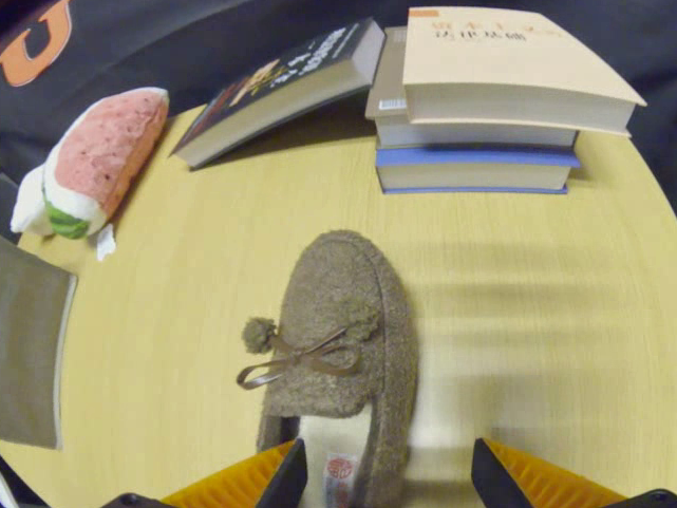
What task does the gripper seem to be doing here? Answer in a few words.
Reaching for a slipper
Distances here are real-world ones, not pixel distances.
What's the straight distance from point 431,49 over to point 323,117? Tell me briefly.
Just about 0.207 meters.
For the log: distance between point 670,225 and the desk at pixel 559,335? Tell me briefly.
Somewhere around 0.201 meters.
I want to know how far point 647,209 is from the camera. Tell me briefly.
The depth is 0.227 meters.
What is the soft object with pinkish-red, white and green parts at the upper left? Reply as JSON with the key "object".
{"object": "watermelon slice plush"}
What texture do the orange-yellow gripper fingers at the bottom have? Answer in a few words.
Ridged, with parallel ribs
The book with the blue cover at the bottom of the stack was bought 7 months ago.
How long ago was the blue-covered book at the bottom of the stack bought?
It was bought 7 months ago.
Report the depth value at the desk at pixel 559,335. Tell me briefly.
Close to 0.190 meters.
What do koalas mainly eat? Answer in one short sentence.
Koalas mainly eat eucalyptus leaves.
